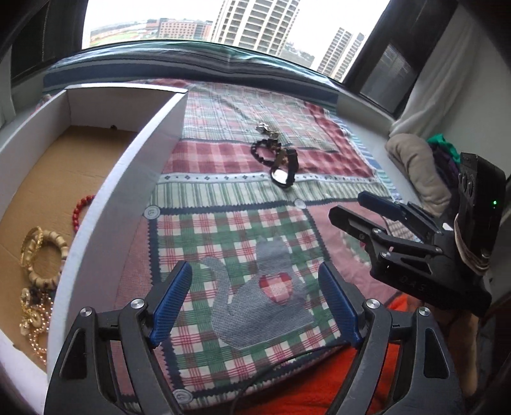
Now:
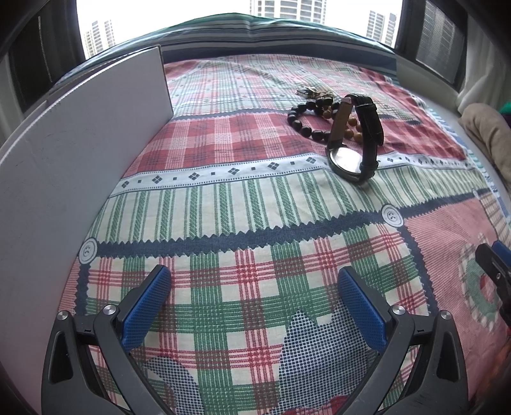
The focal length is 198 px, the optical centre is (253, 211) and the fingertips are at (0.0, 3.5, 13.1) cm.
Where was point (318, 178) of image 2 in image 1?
[265, 184]
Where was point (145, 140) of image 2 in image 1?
[170, 151]
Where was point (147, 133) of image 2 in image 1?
[171, 147]
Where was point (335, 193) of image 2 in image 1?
[272, 191]
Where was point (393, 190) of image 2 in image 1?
[303, 192]
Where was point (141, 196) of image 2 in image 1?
[180, 185]
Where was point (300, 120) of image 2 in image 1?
[258, 152]
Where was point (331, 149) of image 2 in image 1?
[272, 171]
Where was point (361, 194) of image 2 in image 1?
[284, 193]
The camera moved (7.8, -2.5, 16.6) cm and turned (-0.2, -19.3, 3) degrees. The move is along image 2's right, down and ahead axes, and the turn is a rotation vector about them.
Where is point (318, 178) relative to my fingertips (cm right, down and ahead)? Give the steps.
Match in image 1: (265, 184)
Lens distortion: too large to triangulate
Depth ≈ 14.9 cm
Right of the camera ≈ 5.1 cm
Down from the camera ≈ -2.6 cm
Offset = (right, down, depth) − fingertips = (5.1, -2.6, 14.9) − (0.0, 3.5, 13.1) = (5.1, -6.1, 1.8) cm
Would closing now pinch that exact spot? no
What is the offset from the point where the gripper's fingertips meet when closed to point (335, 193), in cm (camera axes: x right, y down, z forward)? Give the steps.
Match in image 1: (272, 191)
Lens distortion: small
Corrected for the turn = (272, 191) rotated by (0.2, 19.3, -3) degrees = (343, 185)
Disparity in x = 343 − 335 = 8 px, too small to triangulate
Depth ≈ 14.1 cm
Right of the camera ≈ 6.2 cm
Down from the camera ≈ -1.4 cm
Offset = (right, down, depth) − fingertips = (6.2, -1.4, 14.1) − (0.0, 3.5, 13.1) = (6.2, -4.9, 1.0) cm
Would closing now pinch that exact spot? no
